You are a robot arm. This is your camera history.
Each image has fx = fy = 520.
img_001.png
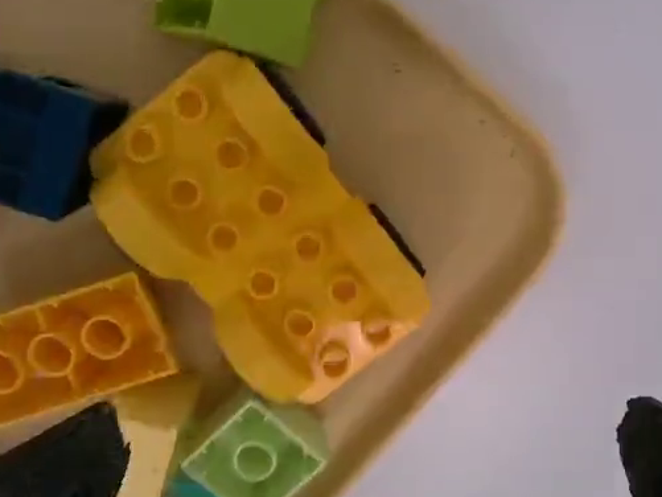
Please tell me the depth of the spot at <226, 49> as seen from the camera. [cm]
13.8
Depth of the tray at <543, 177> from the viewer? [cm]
15.9
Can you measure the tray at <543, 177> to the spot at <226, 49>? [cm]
10.2
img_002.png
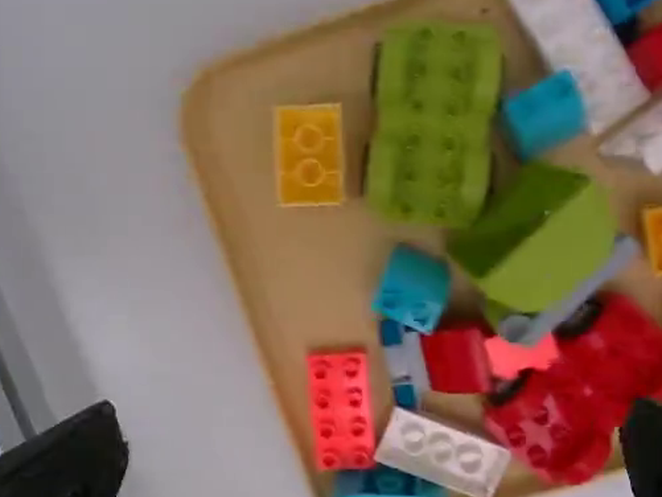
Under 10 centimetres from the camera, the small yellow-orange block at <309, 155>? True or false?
false
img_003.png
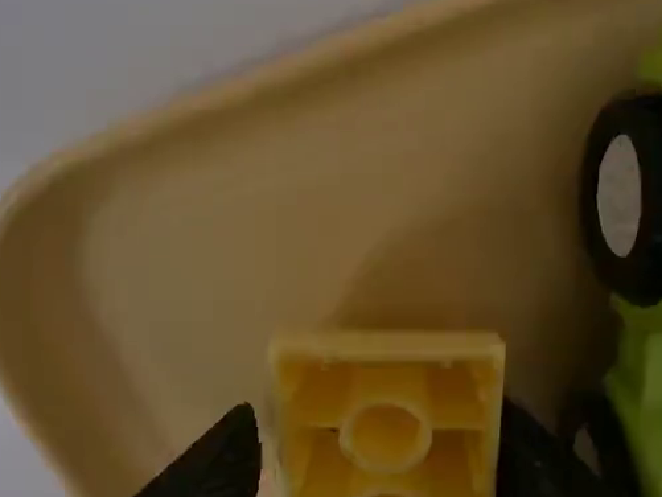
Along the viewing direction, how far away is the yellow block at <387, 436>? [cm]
7.7
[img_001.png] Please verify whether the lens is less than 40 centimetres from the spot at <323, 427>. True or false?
true
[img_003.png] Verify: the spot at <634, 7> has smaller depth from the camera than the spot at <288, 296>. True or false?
true
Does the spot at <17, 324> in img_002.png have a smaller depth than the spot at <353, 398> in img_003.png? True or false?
false
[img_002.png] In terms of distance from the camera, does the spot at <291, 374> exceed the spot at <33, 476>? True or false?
true
